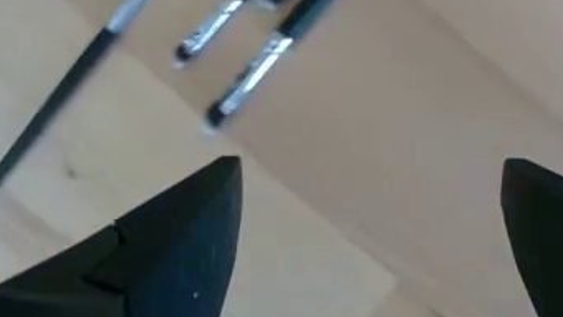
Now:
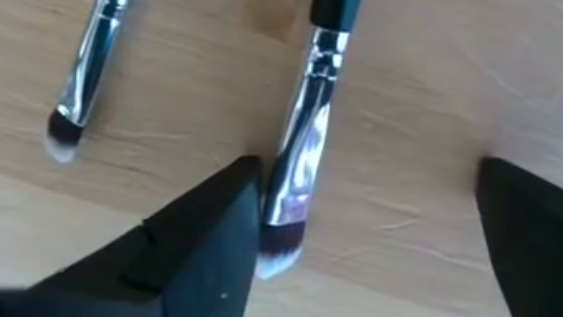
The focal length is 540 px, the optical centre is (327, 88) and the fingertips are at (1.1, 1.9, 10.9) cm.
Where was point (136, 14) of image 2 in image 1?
[235, 15]
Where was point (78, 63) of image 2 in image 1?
[203, 27]
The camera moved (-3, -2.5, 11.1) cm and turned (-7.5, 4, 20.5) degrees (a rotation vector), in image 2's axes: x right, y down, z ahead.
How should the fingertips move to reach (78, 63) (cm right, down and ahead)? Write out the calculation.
Same point in image 1: (203, 27)
Lens distortion: small
Corrected for the turn = (203, 27) rotated by (7.5, -4, -20.5) degrees = (134, 10)
Parallax in x = 134 - 78 = 56 px
Pixels from centre = 134 - 327 = -193 px
Depth = (focal length × move right - pixels from centre × move ahead) / parallax = (540 × (-3) - (-193) × 11.1) / 56 = (-1620 - (-2142.3)) / 56 = 522.3 / 56 = 9.3 cm
Right of the camera = (x - centre x) × depth / focal length = (78 - 327) × 9.3 / 540 = -4.3 cm
Down from the camera = (y - centre y) × depth / focal length = (63 - 88) × 9.3 / 540 = -0.4 cm
Offset = (right, down, depth) - fingertips = (-4.3, -0.4, 9.3) - (1.1, 1.9, 10.9) = (-5.4, -2.3, -1.6) cm
Would the fingertips close on that exact spot? no
